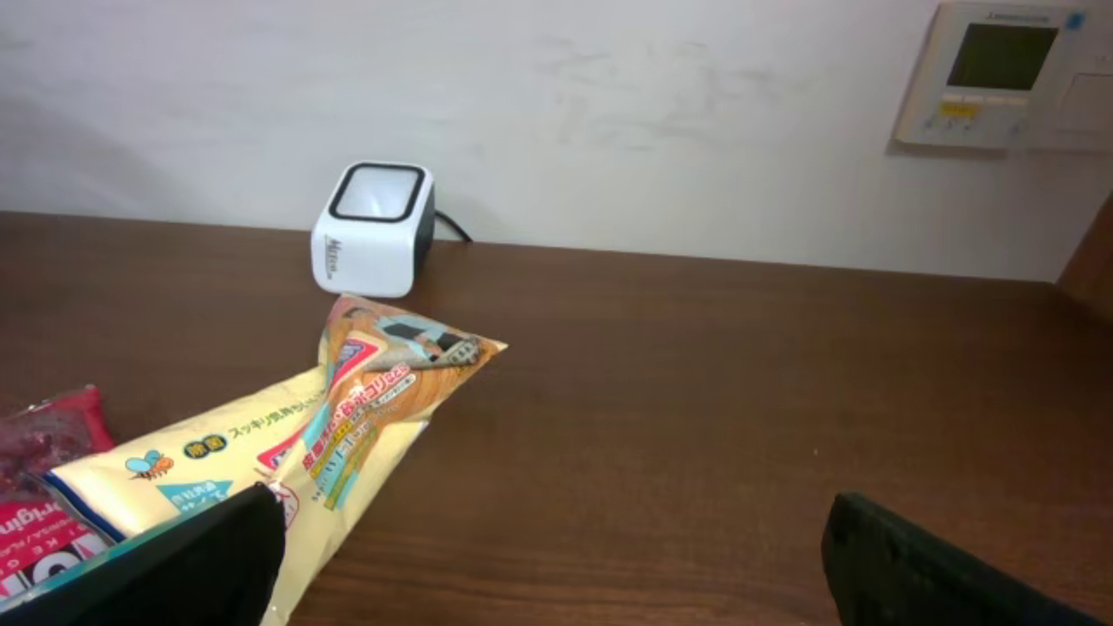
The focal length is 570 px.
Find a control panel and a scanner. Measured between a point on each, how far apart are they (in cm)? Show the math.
Control panel: pixel (999, 70), depth ≈ 52.1 cm
Scanner: pixel (371, 230), depth ≈ 47.9 cm
Offset in the image plane ≈ 59.2 cm
Depth offset = 52.1 - 47.9 = 4.2 cm
Distance = sqrt(offset in the image plane^2 + depth offset^2) = sqrt(59.2^2 + 4.2^2) = 59.3 cm
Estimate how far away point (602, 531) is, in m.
0.298
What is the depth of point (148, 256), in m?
0.545
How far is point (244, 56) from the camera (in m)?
0.536
